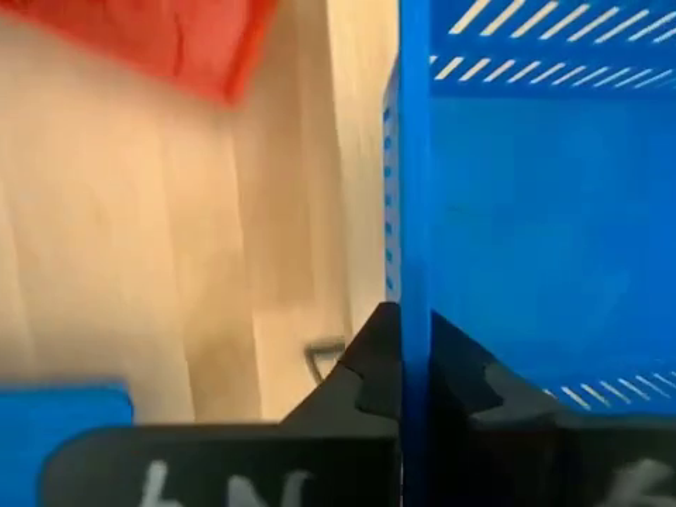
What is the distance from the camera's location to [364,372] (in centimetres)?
7.2

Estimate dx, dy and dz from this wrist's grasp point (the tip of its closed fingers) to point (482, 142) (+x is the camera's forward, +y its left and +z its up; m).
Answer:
(0.095, -0.050, 0.069)

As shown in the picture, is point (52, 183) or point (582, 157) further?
point (52, 183)

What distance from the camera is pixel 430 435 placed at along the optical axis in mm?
77

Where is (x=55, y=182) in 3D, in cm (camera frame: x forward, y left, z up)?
(28.8, 17.5, 4.4)

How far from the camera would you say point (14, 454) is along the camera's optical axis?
300 millimetres

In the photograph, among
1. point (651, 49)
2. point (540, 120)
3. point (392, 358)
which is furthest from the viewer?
point (540, 120)

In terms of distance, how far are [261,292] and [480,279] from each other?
0.168 m

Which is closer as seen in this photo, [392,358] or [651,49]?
[392,358]

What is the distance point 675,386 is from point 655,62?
0.147m

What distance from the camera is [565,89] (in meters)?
0.201

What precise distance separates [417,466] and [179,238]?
10.35 inches

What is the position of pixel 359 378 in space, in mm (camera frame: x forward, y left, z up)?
(70, -3, -19)

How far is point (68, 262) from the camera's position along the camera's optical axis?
11.61 inches

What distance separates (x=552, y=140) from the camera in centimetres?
20.8

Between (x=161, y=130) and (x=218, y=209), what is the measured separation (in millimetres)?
61

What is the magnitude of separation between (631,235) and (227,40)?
0.267 m

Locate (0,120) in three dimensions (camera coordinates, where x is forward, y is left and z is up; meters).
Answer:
(0.278, 0.201, 0.079)

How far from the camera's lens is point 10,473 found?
0.301m

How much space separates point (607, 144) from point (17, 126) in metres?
0.329

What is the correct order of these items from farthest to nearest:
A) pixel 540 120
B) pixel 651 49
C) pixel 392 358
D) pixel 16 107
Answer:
pixel 16 107
pixel 540 120
pixel 651 49
pixel 392 358

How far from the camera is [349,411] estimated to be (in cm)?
6.0

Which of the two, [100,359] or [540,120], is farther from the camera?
[100,359]

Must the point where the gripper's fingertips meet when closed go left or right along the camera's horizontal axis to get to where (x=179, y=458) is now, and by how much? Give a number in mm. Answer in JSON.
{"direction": "left", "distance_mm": 27}

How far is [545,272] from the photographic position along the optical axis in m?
0.215

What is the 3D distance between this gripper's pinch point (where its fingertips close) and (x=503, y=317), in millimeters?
123

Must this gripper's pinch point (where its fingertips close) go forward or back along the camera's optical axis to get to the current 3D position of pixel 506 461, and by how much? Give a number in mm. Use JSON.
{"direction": "back", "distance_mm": 60}
